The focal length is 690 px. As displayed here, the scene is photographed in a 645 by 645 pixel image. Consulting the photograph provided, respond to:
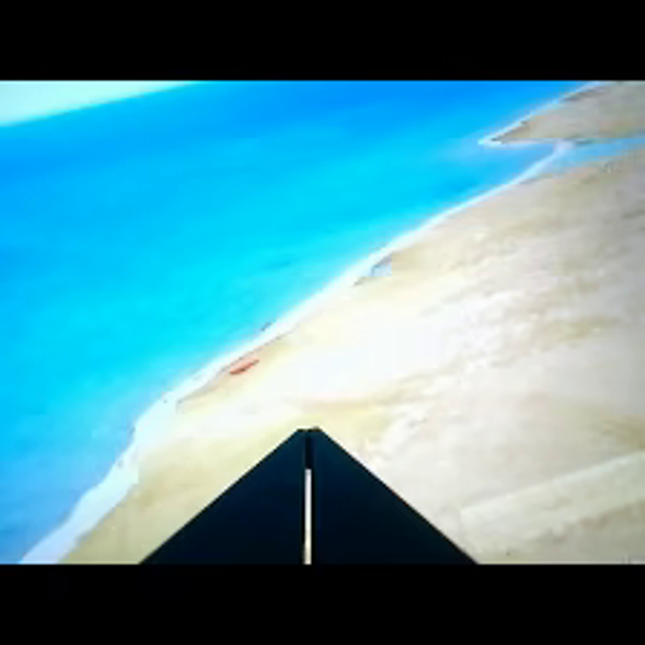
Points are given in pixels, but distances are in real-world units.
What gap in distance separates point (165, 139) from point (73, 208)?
0.244 feet

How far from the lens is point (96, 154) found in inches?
17.56

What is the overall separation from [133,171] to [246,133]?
77 millimetres

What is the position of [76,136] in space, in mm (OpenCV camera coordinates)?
(-144, -127, 445)

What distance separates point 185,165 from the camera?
448mm

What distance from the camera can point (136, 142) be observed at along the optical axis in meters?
0.45

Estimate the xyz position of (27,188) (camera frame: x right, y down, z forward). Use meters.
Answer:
(-0.175, -0.094, 0.444)

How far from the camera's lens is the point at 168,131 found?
0.45 m

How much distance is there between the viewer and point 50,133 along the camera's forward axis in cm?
44.3

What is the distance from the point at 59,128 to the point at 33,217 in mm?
60

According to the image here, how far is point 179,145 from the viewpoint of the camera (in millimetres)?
449

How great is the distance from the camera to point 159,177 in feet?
1.47

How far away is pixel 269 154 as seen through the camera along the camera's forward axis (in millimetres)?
451

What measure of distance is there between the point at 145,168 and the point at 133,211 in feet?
0.10

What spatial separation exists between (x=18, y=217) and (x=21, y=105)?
71 mm

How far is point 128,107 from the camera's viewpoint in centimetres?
44.7

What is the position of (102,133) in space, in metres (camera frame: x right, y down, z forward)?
(-0.128, -0.129, 0.446)
